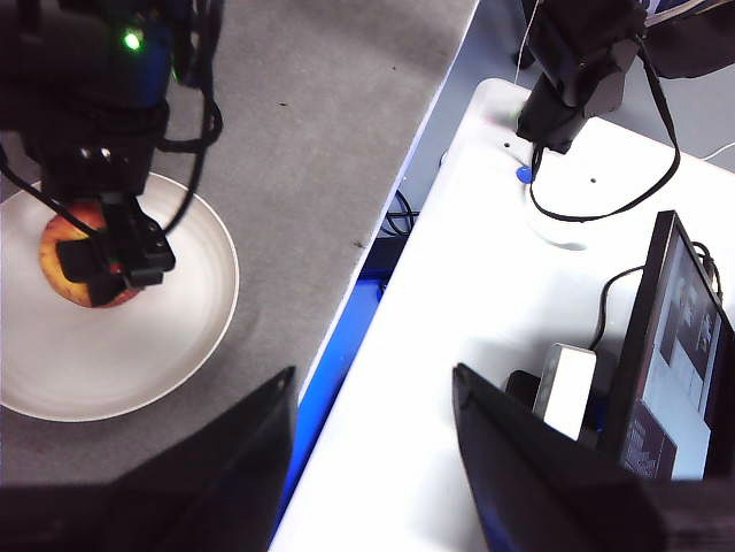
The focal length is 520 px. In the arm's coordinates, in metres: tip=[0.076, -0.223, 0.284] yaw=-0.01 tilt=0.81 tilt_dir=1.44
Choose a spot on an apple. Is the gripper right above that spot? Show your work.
Apple: pixel (54, 254)
Where the gripper would land: (329, 476)
Gap right in the picture ~ -0.191 m
Gap up in the picture ~ 0.133 m
Picture right, in the arm's axes = (cos(yaw), sin(yaw)) = (cos(-0.01), sin(-0.01)) = (1.000, -0.010)
Picture up, in the arm's axes = (-sin(yaw), cos(yaw)) = (0.010, 1.000)
Move = gap right * picture right + gap up * picture up = -0.191 * (1.000, -0.010) + 0.133 * (0.010, 1.000) = (-0.190, 0.135) m
Target = tip + move = (0.076, -0.223) + (-0.190, 0.135) = (-0.114, -0.088) m
Distance to move = sqrt((-0.190)**2 + 0.135**2) = 0.233 m
Lined up (within 0.02 m)? 0.233 >= 0.02, so no
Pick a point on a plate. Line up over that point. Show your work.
Plate: pixel (172, 334)
Where the gripper would land: (329, 476)
Gap right in the picture ~ -0.123 m
Gap up in the picture ~ 0.100 m
Picture right, in the arm's axes = (cos(yaw), sin(yaw)) = (cos(-0.01), sin(-0.01)) = (1.000, -0.010)
Picture up, in the arm's axes = (-sin(yaw), cos(yaw)) = (0.010, 1.000)
Move = gap right * picture right + gap up * picture up = -0.123 * (1.000, -0.010) + 0.100 * (0.010, 1.000) = (-0.122, 0.101) m
Target = tip + move = (0.076, -0.223) + (-0.122, 0.101) = (-0.046, -0.122) m
Distance to move = sqrt((-0.122)**2 + 0.101**2) = 0.158 m
Lined up already (within 0.02 m)? 0.158 >= 0.02, so no
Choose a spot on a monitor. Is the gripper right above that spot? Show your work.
Monitor: pixel (678, 345)
Where the gripper would land: (329, 476)
Gap right in the picture ~ 0.223 m
Gap up in the picture ~ 0.074 m
Picture right, in the arm's axes = (cos(yaw), sin(yaw)) = (cos(-0.01), sin(-0.01)) = (1.000, -0.010)
Picture up, in the arm's axes = (-sin(yaw), cos(yaw)) = (0.010, 1.000)
Move = gap right * picture right + gap up * picture up = 0.223 * (1.000, -0.010) + 0.074 * (0.010, 1.000) = (0.224, 0.072) m
Target = tip + move = (0.076, -0.223) + (0.224, 0.072) = (0.300, -0.151) m
Distance to move = sqrt(0.224**2 + 0.072**2) = 0.235 m
Lined up (within 0.02 m)? 0.235 >= 0.02, so no
